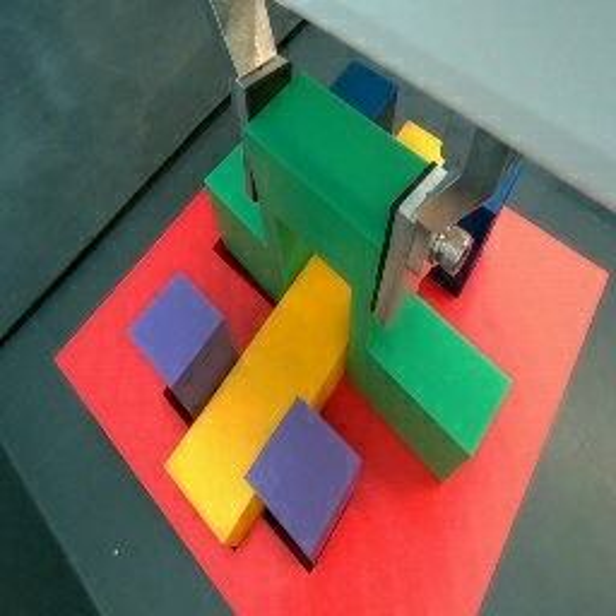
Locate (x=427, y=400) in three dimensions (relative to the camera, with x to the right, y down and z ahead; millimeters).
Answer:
(50, 27, 148)

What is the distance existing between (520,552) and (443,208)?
7.47 inches

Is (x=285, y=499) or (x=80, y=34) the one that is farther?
(x=80, y=34)

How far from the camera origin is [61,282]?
11.92 inches

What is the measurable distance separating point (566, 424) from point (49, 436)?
341 millimetres

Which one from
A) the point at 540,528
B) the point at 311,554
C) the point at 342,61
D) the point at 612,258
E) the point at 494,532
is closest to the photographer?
the point at 311,554

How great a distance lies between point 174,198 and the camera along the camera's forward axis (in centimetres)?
32.8

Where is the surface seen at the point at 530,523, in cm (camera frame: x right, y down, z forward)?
(13.4, 9.3, 21.8)

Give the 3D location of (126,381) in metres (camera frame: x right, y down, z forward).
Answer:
(-0.097, 0.029, 0.208)

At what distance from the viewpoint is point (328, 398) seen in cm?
19.9

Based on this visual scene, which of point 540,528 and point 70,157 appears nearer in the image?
point 540,528

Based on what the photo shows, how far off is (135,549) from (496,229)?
264 millimetres

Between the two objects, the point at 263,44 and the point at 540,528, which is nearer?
the point at 263,44

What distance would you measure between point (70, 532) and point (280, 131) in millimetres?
225

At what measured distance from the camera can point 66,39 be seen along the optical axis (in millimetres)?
289

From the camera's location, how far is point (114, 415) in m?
0.201

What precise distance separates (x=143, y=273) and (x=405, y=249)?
7.06 inches

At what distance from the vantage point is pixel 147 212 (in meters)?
0.324

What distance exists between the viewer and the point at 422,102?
354 mm

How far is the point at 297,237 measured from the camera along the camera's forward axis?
18.1 centimetres

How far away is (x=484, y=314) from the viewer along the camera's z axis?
0.211m

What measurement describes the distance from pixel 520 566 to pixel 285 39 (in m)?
0.405

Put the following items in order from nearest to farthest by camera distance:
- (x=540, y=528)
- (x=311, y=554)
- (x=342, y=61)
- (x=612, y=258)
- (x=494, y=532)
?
(x=311, y=554)
(x=494, y=532)
(x=540, y=528)
(x=612, y=258)
(x=342, y=61)
